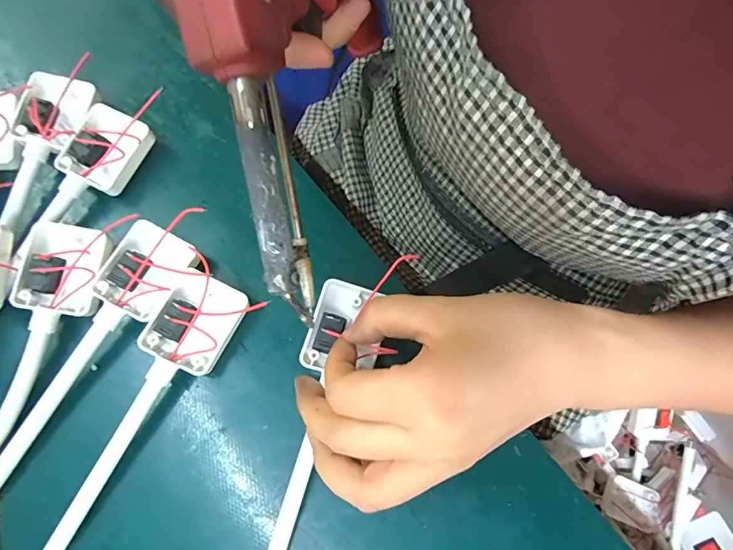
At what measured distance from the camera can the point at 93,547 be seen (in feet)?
0.665

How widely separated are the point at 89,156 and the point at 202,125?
0.219 feet

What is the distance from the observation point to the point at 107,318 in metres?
0.228

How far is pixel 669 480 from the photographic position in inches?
15.50

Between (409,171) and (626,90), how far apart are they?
19.7 cm

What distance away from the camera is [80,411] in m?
0.231

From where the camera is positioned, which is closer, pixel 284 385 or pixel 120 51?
pixel 284 385

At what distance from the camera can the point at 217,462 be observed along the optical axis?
0.214 m

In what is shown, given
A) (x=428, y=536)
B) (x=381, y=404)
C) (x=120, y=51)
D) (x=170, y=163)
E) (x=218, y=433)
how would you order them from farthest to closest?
(x=120, y=51)
(x=170, y=163)
(x=218, y=433)
(x=428, y=536)
(x=381, y=404)

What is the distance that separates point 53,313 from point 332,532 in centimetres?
18.1

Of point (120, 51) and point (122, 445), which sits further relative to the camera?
point (120, 51)

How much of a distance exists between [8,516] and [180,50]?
0.293 metres

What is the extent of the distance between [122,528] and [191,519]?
3.2cm

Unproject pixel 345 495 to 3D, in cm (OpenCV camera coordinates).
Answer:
(-0.8, 9.2, 17.4)

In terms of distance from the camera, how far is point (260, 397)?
22.6cm

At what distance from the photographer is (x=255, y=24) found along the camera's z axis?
0.152 metres

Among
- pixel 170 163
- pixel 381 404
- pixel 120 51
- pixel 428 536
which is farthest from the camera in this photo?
pixel 120 51

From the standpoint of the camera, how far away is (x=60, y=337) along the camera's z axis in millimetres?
233

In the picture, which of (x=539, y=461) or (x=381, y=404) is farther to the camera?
(x=539, y=461)

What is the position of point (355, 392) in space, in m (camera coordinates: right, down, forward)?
(-0.004, 0.046, 0.165)

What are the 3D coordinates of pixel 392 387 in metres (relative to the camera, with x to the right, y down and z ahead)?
(0.010, 0.042, 0.158)

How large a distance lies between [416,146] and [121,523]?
0.928 feet

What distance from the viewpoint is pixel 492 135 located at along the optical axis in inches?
6.80
